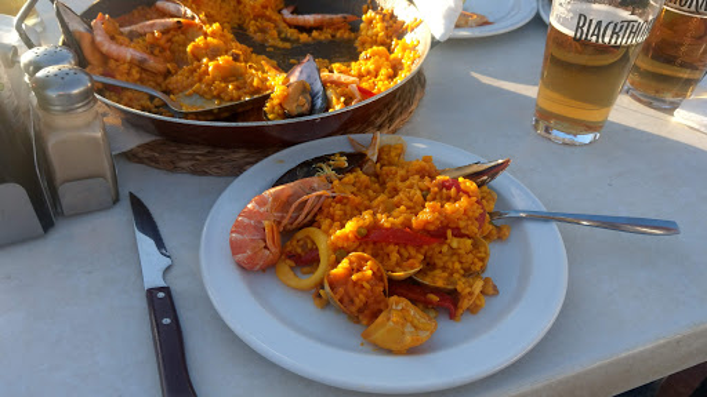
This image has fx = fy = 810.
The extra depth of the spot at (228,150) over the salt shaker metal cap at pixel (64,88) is 10 cm.
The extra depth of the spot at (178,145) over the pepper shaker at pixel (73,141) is 8 cm.
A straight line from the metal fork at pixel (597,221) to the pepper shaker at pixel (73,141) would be 34 cm long.
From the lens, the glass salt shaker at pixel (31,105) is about 53 cm away.
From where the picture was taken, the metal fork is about 52 cm away.
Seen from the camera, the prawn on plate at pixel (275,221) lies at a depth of 50 cm.
